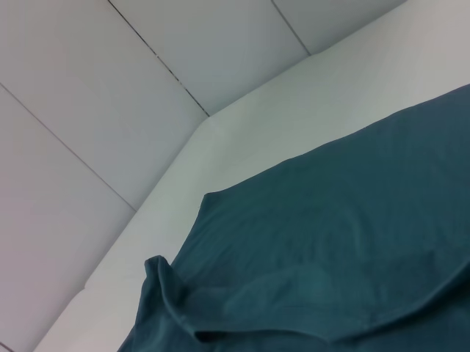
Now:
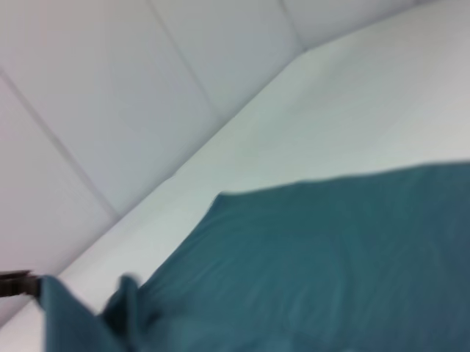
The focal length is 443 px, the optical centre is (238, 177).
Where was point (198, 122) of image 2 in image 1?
[105, 216]
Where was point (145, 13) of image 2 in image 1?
[15, 107]
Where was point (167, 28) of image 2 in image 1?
[46, 118]
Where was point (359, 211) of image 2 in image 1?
[305, 339]
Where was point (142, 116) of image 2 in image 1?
[31, 226]
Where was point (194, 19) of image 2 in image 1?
[79, 102]
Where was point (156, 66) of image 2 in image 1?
[40, 164]
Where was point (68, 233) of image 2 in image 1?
out of view
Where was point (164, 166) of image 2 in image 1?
[70, 279]
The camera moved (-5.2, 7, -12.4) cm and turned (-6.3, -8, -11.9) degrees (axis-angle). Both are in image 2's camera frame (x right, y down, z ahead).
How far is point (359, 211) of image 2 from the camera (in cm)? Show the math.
Match in image 1: (305, 339)
Lens distortion: small
Without the rotation = (305, 339) rotated by (6.3, 8, 11.9) degrees = (336, 306)
Shift in y = 306 - 211 = 95 px
Pixels from centre = 306 - 177 = 129 px
Depth = (focal length * move down - pixels from centre * move ahead) / shift = (443 * 7 - 129 * (-12.4)) / 95 = (3101 - (-1599.6)) / 95 = 4700.6 / 95 = 49.5 cm
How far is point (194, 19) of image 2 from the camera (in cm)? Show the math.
Match in image 1: (79, 102)
Lens distortion: small
Without the rotation = (79, 102) rotated by (6.3, 8, 11.9) degrees = (166, 30)
Shift in x = 166 - 194 = -28 px
Pixels from centre = 166 - 238 = -72 px
Depth = (focal length * move right - pixels from centre * move ahead) / shift = (443 * (-5.2) - (-72) * (-12.4)) / (-28) = (-2303.6 - 892.8) / (-28) = -3196.4 / (-28) = 114.2 cm
